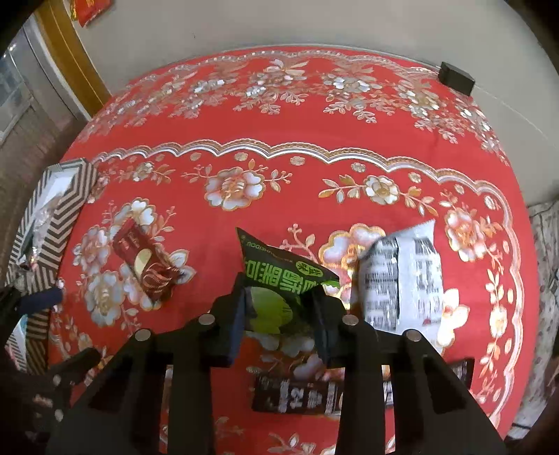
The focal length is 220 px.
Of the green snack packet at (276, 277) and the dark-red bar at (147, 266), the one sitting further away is the dark-red bar.
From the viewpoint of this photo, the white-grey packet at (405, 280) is 0.101 metres away.
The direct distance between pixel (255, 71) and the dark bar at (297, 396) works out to 0.377 metres.
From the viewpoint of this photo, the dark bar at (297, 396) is 0.094 metres away.
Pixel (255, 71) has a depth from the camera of 0.264 metres.
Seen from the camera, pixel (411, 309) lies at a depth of 0.096 metres.
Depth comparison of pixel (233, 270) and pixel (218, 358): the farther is pixel (233, 270).
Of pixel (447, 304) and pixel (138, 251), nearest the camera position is pixel (447, 304).
